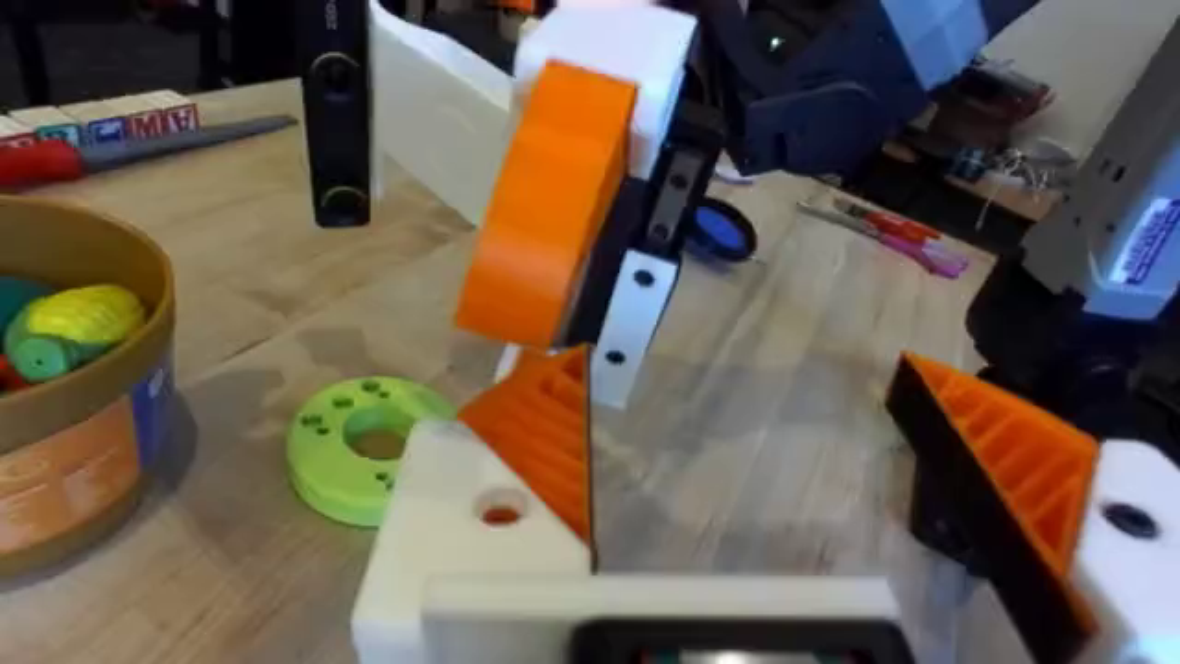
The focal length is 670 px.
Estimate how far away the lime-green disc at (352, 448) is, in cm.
35.4
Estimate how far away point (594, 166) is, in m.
0.125
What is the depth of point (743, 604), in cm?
8.4
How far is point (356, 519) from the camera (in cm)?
31.2
